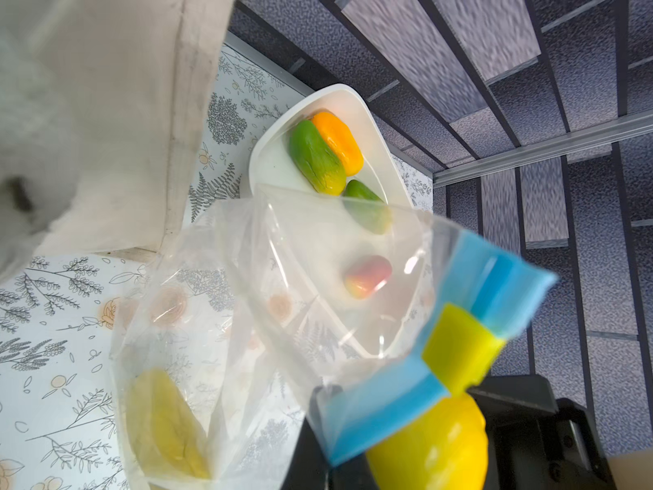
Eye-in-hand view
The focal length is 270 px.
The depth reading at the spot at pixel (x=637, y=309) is 0.532 meters.
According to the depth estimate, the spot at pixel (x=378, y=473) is 0.063 meters from the camera.
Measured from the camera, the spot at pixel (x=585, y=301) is 0.586 meters away.
